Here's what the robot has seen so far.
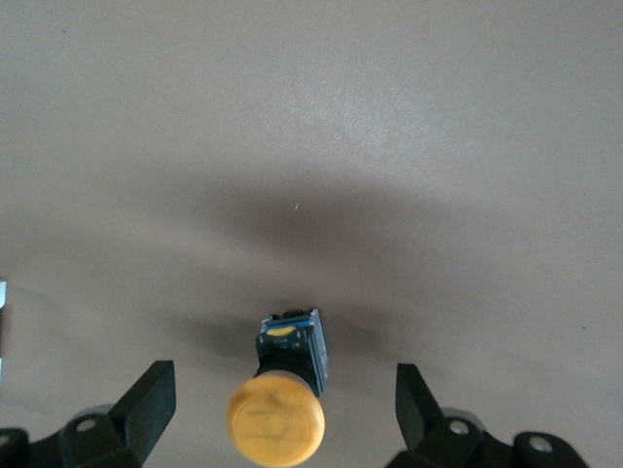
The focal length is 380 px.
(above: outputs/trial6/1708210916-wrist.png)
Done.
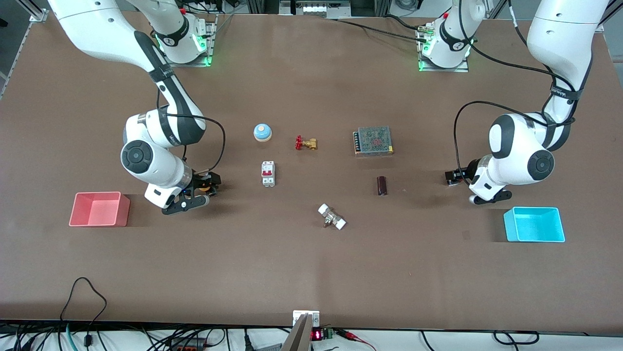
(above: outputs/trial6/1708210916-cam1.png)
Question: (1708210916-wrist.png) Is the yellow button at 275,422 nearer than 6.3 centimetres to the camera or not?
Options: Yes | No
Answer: No

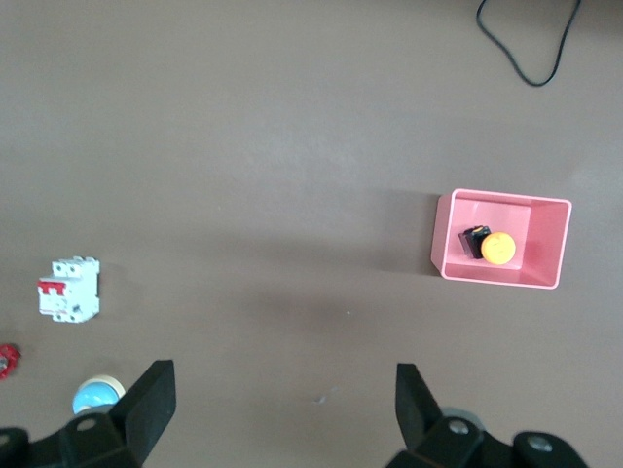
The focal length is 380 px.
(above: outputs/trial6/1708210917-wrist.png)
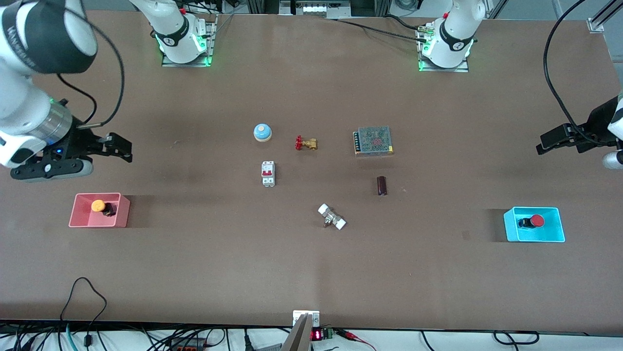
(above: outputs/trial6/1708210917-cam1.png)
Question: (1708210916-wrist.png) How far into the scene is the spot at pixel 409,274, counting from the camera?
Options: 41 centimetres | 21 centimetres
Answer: 21 centimetres

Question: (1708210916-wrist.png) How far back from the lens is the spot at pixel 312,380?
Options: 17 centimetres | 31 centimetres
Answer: 17 centimetres

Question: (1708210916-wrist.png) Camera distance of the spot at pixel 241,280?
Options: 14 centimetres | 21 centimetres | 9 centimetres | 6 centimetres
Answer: 21 centimetres

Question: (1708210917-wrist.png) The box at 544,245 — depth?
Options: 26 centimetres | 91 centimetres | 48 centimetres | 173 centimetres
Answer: 48 centimetres

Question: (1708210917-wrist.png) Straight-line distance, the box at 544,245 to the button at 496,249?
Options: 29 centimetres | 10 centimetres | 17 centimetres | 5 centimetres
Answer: 10 centimetres

